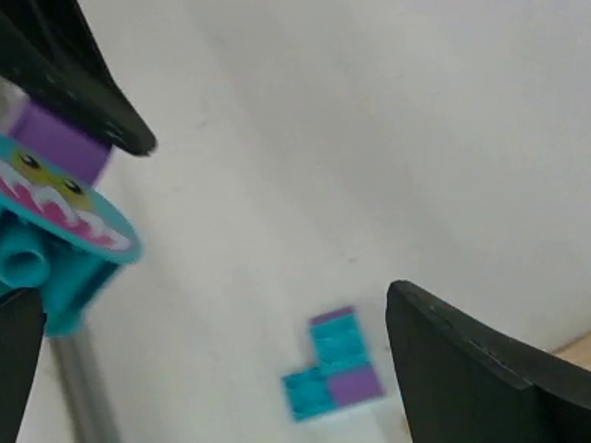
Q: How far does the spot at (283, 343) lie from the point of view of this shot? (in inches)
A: 17.3
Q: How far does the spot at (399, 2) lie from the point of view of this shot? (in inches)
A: 21.0
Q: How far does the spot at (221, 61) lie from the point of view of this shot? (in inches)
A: 21.7
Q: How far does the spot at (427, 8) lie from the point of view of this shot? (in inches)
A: 20.6
